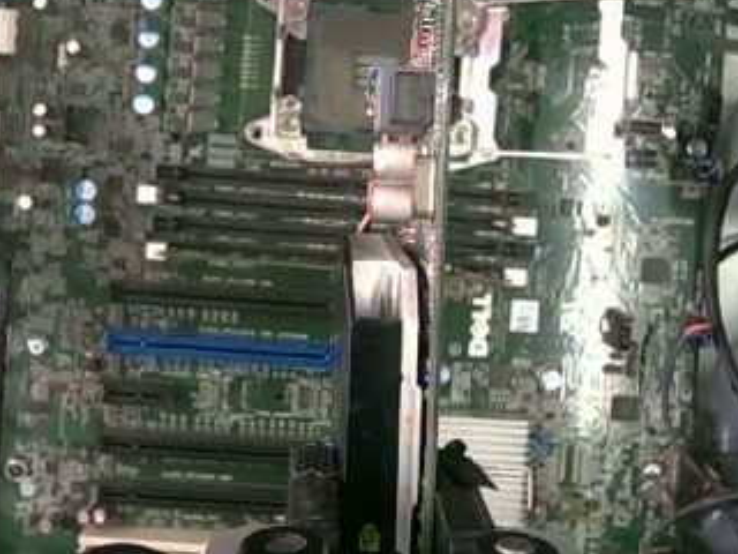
Report the depth value at the spot at pixel (x=702, y=204). [cm] Reply in plain English.

The depth is 38.1 centimeters.

Between the spot at pixel (x=409, y=502) and the spot at pixel (x=610, y=328), which is at greater depth? Reply in plain English.

The spot at pixel (x=610, y=328) is farther.

How far into the scene is the spot at pixel (x=635, y=458), counting from the camera (cm)? Reply in plain English.

Estimated at 39.1 centimeters.

What's the depth of the spot at pixel (x=91, y=294) in this frame (cm)? Reply in plain English.

The depth is 36.8 centimeters.

Given 59 centimeters, is the spot at pixel (x=284, y=206) nearer the camera than that?

Yes

Work out how far the spot at pixel (x=607, y=58) is from the camera's viewpoint. [cm] Reply in plain English.

Looks like 32.1 centimeters.

Can you measure the spot at pixel (x=409, y=502) to the spot at pixel (x=284, y=206) (cm)? Reply in plain English.

Around 24.3 centimeters.

